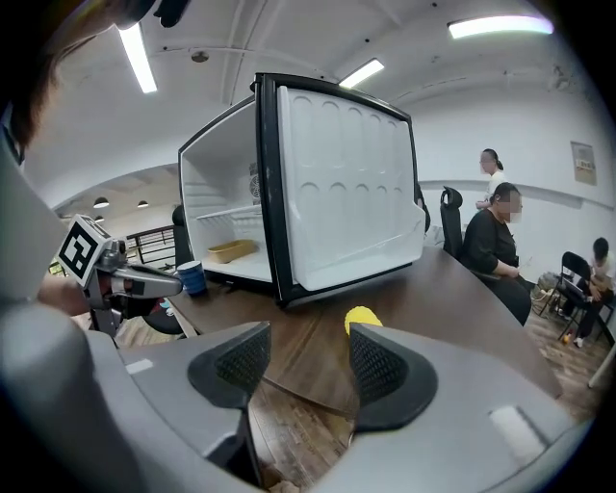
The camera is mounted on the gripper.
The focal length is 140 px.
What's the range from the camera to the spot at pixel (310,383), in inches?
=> 5.9 in
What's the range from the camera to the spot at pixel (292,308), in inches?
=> 12.1 in
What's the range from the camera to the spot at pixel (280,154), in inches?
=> 8.4 in
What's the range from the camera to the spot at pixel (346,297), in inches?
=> 13.1 in
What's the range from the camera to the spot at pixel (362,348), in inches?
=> 3.4 in
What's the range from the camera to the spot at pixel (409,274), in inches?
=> 15.6 in
